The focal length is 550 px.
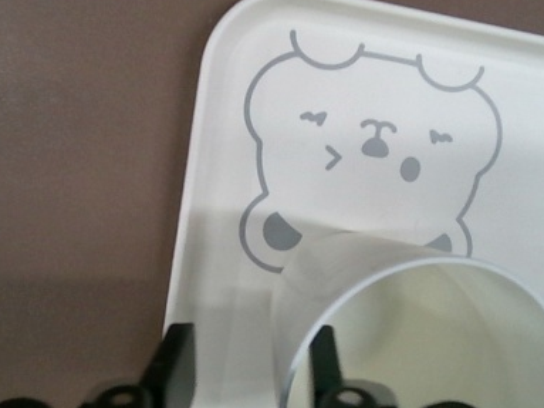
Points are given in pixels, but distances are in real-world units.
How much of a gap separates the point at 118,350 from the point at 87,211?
0.175ft

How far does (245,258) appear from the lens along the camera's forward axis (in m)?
0.207

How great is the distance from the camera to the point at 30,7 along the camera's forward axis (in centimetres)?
18.9

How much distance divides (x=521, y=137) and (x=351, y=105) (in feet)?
0.239

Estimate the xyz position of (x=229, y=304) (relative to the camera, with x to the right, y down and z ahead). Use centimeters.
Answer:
(-1.6, 3.7, 20.9)

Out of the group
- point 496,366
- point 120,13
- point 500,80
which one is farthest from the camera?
point 500,80

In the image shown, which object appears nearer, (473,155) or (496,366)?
(496,366)

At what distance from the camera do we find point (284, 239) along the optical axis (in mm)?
209

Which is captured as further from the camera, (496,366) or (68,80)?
(68,80)

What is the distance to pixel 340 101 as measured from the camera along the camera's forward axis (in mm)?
205

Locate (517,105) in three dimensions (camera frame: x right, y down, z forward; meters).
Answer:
(0.099, -0.039, 0.216)

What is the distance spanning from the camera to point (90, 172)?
0.199m

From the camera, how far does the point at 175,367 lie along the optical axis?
0.145 m

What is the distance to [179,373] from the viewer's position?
15.4 cm

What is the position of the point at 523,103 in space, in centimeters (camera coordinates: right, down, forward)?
(10.1, -4.1, 21.6)

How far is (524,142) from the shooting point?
219 millimetres

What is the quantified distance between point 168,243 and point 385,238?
8.2cm

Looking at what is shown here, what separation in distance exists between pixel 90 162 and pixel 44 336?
65 millimetres

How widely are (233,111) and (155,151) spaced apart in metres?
0.032

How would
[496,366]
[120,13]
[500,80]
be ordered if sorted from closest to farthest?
[496,366] < [120,13] < [500,80]

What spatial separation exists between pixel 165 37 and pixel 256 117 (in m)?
0.044

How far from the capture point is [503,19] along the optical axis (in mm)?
213
